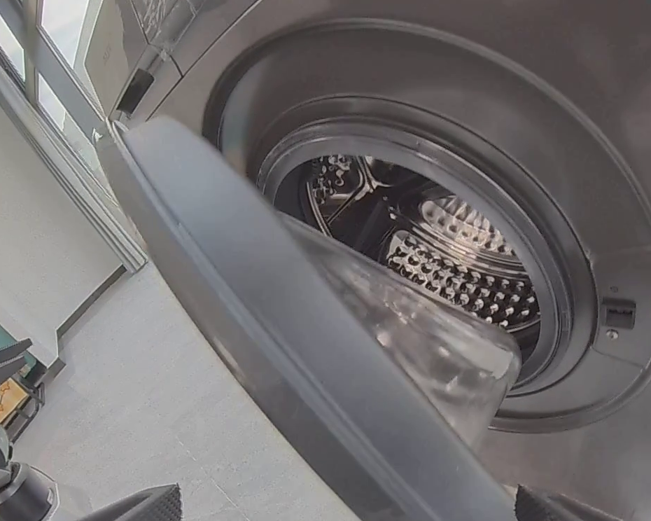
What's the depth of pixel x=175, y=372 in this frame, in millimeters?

1442mm.

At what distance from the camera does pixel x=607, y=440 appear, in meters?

0.259m.

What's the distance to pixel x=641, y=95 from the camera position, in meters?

0.111m.

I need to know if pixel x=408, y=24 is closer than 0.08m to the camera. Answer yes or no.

No.

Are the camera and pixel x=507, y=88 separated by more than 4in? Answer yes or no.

Yes.

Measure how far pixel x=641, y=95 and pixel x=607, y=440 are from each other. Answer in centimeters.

31.0cm.

